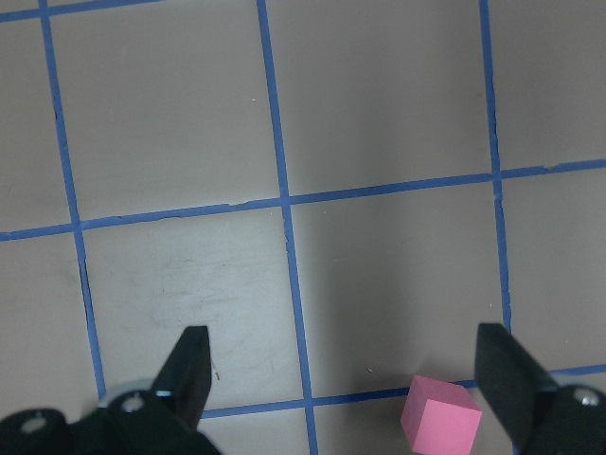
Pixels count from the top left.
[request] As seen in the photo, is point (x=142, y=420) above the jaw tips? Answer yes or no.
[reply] no
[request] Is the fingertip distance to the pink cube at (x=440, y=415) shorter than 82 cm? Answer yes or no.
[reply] yes
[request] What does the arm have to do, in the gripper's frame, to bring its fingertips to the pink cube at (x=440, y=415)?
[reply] right by 11.6 cm; down by 21.2 cm; forward by 25.8 cm
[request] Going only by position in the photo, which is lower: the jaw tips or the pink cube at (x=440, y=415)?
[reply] the pink cube at (x=440, y=415)
